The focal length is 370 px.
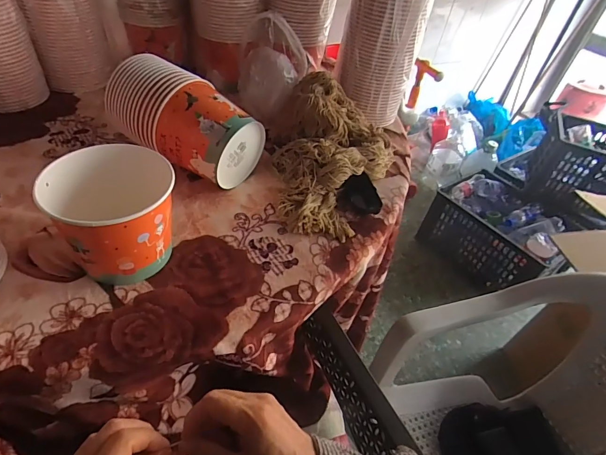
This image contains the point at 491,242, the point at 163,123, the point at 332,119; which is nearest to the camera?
the point at 163,123

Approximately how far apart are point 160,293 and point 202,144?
24.9 cm

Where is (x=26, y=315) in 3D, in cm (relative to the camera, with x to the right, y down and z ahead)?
(-35.3, 11.2, 44.9)

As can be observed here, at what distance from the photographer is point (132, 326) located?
0.46 metres

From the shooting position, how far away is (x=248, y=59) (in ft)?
2.80

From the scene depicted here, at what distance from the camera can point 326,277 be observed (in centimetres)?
56.0

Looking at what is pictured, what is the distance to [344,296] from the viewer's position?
2.260 ft

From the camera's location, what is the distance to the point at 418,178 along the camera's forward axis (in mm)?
2106

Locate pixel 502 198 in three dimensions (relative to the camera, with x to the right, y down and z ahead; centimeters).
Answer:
(83.1, -12.2, 161.3)

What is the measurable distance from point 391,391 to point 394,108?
634mm

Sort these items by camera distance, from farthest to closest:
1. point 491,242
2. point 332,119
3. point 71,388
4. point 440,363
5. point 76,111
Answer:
point 491,242
point 440,363
point 76,111
point 332,119
point 71,388

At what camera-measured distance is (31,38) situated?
2.524 feet

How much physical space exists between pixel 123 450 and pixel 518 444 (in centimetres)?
80.4

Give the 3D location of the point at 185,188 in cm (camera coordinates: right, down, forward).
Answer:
(-21.6, -7.2, 66.7)

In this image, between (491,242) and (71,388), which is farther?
(491,242)

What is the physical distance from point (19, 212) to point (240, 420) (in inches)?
20.88

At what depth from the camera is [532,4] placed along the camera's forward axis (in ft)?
6.79

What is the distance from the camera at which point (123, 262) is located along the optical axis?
1.516 feet

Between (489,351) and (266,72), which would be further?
(489,351)

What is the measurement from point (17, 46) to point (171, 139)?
0.45 m

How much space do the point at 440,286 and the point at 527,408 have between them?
0.79 m

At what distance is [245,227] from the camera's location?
613 mm
